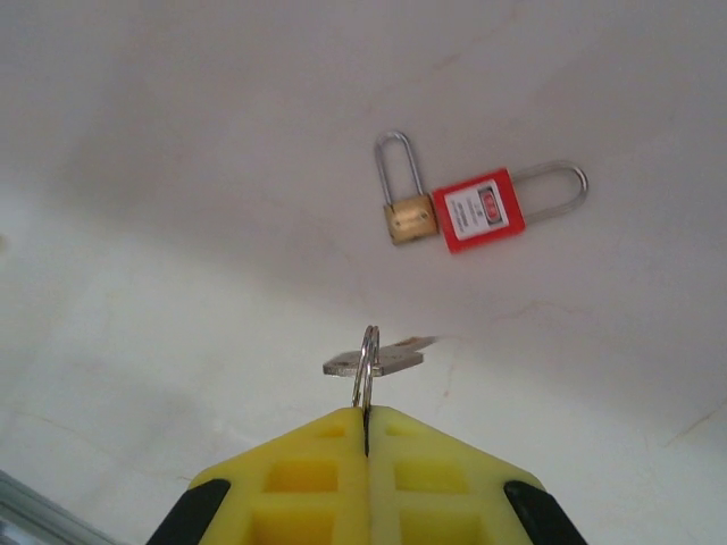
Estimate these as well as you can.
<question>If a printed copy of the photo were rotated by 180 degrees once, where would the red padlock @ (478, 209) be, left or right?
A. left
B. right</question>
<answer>A</answer>
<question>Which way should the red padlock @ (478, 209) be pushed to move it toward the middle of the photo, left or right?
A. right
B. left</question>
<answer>B</answer>
